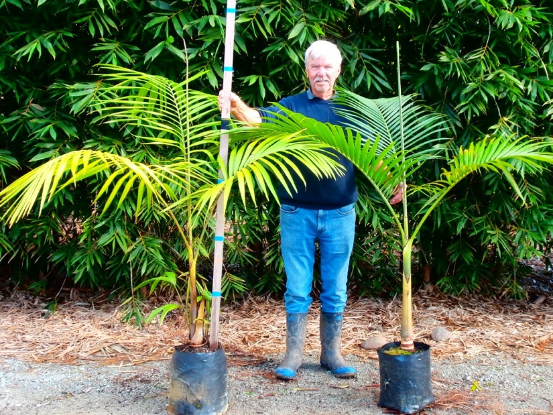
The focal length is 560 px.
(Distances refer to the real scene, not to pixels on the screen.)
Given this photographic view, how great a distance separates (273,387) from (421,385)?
70 centimetres

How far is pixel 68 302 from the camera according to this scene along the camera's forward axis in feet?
12.7

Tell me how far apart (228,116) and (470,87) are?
5.45ft

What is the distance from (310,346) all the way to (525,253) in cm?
150

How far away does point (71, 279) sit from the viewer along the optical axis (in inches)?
160

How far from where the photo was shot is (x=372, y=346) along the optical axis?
10.5 ft

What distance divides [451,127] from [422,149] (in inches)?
16.0

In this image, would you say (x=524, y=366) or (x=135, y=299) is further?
(x=135, y=299)

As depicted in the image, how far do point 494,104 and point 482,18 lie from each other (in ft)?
1.73

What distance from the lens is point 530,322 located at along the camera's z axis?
12.0 feet

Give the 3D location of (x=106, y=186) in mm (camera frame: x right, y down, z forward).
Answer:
(-518, -63, 1693)

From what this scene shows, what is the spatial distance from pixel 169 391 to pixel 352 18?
2590 millimetres

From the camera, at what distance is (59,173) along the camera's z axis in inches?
68.5

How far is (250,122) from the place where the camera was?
237 cm

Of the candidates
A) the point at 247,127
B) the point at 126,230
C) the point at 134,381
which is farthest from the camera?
the point at 126,230

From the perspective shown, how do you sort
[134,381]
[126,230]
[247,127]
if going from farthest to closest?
[126,230] > [134,381] > [247,127]

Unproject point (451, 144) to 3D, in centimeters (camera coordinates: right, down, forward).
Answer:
(110, -40, 349)

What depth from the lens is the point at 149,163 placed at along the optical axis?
3.29 metres

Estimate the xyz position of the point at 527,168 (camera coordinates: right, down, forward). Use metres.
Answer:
(1.46, -0.23, 3.22)

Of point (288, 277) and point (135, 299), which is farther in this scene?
point (135, 299)

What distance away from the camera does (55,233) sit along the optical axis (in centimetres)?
365

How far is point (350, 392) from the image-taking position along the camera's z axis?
101 inches
